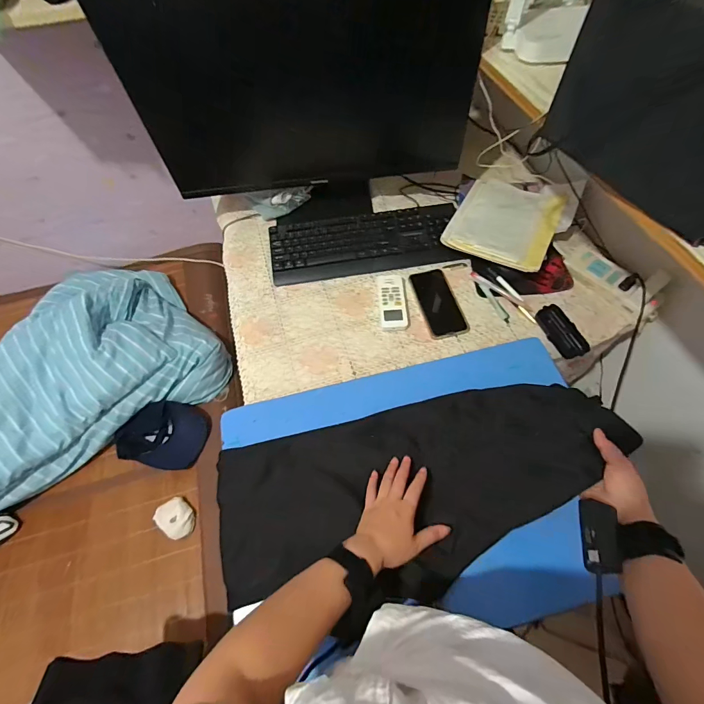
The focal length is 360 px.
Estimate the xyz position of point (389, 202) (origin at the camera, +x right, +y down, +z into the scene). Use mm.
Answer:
(94, -374, 910)

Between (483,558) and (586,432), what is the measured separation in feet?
0.720

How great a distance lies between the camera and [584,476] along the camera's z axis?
1.551ft

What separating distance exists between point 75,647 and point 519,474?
98.6 centimetres

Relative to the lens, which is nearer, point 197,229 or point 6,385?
point 6,385

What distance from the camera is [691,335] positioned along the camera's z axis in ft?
2.305

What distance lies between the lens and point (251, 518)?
21.02 inches

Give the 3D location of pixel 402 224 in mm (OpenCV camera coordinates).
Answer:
(114, -289, 826)

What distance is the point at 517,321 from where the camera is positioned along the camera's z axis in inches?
29.05

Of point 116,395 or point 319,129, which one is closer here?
point 319,129

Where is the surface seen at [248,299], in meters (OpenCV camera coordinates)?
(-0.224, -0.114, 0.786)

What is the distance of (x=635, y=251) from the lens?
2.383ft

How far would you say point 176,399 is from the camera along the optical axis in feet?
3.219

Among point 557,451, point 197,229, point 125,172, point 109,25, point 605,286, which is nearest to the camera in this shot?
point 557,451

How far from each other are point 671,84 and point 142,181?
123.3 cm

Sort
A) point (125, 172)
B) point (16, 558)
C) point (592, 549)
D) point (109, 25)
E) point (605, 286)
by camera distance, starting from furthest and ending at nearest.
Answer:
1. point (125, 172)
2. point (16, 558)
3. point (605, 286)
4. point (109, 25)
5. point (592, 549)

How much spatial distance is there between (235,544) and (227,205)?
0.794 meters

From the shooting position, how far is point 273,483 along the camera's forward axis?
551mm

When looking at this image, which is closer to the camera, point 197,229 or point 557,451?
point 557,451

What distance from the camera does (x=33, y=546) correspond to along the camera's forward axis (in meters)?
0.891

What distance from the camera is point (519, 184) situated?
91.9cm

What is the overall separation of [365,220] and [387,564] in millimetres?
688

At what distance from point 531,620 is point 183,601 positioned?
0.760 metres
